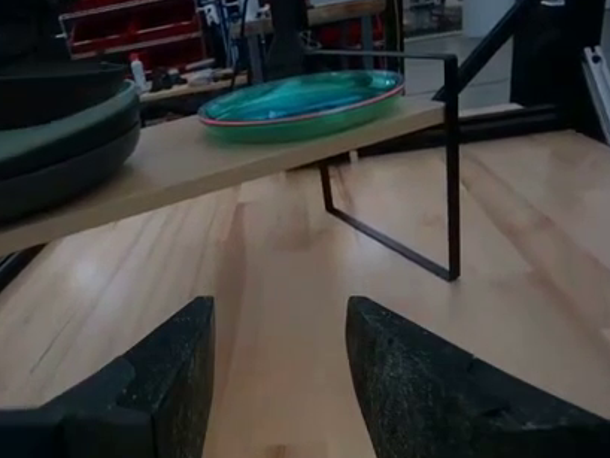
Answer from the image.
3D distance between the spot at pixel (606, 428) and the spot at pixel (425, 390)	0.031 metres
the spot at pixel (415, 124) camera range	0.344 metres
the spot at pixel (38, 200) camera distance	0.244 metres
camera range to the spot at pixel (606, 428)	0.044 metres
the spot at pixel (415, 124) ↔ the spot at pixel (38, 200) distance	0.246 metres
farther target (the spot at pixel (112, 343), the spot at pixel (479, 439))	the spot at pixel (112, 343)
depth at the spot at pixel (187, 439)	0.074 metres
